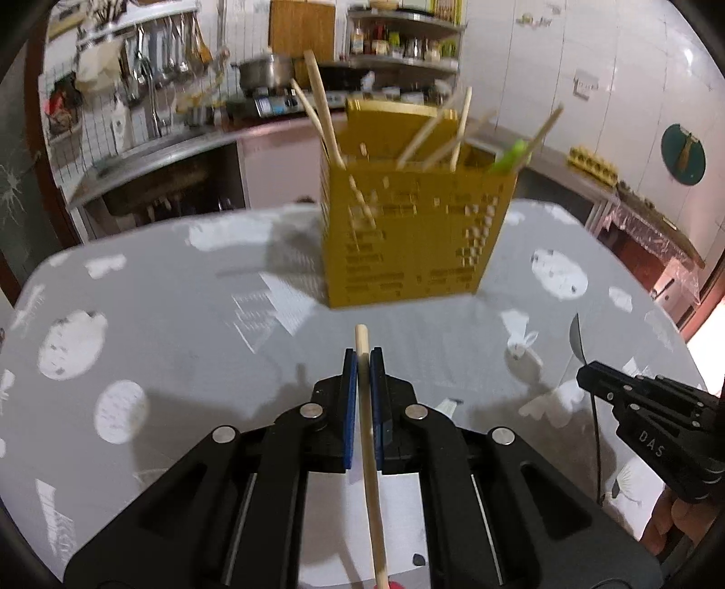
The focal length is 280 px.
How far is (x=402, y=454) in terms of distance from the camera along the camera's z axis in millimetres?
62

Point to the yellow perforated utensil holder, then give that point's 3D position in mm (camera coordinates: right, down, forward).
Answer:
(412,240), at (39, -37, 213)

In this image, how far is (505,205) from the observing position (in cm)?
20.7

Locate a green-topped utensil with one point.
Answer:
(512, 156)

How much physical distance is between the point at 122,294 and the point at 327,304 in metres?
0.24

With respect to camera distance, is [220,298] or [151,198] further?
[151,198]

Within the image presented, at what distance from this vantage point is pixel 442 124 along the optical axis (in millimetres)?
219

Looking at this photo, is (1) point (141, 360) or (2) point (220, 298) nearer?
(1) point (141, 360)

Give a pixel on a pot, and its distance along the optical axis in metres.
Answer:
(263,74), 0.826 metres

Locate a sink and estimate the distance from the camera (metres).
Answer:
[149, 149], 0.725 metres

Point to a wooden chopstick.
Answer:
[369,448]

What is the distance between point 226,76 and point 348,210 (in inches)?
55.93

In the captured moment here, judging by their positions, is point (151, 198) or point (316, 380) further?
point (151, 198)

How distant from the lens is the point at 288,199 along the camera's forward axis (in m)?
1.14

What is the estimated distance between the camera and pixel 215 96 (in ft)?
3.24

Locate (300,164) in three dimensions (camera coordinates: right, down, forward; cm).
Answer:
(-25.9, -51.9, 107.3)

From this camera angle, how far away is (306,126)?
38.13 inches

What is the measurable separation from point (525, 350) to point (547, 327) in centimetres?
4.9

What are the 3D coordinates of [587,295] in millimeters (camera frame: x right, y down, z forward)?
(299, 9, 283)

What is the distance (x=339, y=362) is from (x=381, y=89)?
1.98m

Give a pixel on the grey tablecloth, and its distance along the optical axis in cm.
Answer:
(181,344), 19.8 cm

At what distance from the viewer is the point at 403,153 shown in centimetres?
22.2

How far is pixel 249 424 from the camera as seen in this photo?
0.16 m
